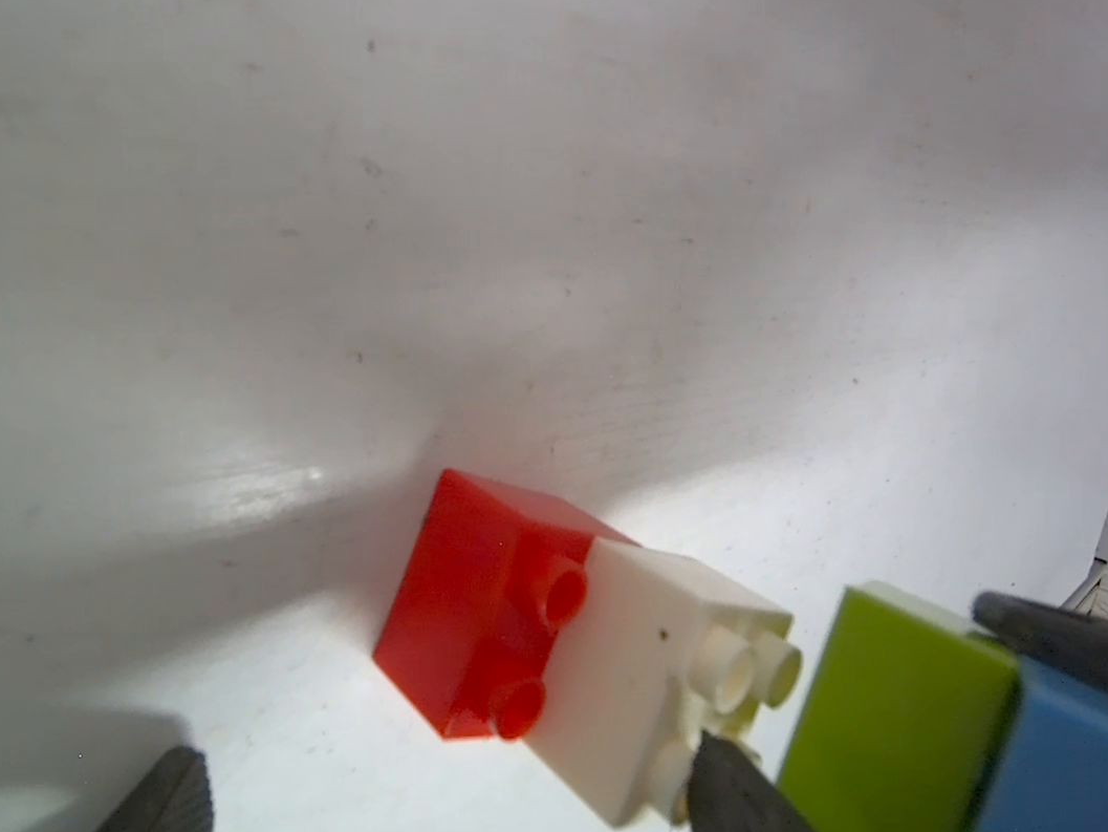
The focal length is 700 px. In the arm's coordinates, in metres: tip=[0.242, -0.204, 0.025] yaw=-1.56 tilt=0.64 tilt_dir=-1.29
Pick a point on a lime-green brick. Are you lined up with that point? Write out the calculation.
Lime-green brick: at (899, 732)
Spot straight below the gripper: (407, 722)
Offset right in the image ≈ 0.043 m
Offset up in the image ≈ 0.011 m
Image right, in the arm's axes = (cos(yaw), sin(yaw)) = (cos(-1.56), sin(-1.56)) = (0.011, -1.000)
Image up, in the arm's axes = (-sin(yaw), cos(yaw)) = (1.000, 0.011)
Move = offset right · image right + offset up · image up = 0.043 · (0.011, -1.000) + 0.011 · (1.000, 0.011) = (0.011, -0.043) m
Target = tip + move = (0.242, -0.204) + (0.011, -0.043) = (0.253, -0.247) m
Length of the move = √(0.011² + (-0.043)²) = 0.044 m
Lined up (within 0.02 m)? 0.044 ≥ 0.02, so no
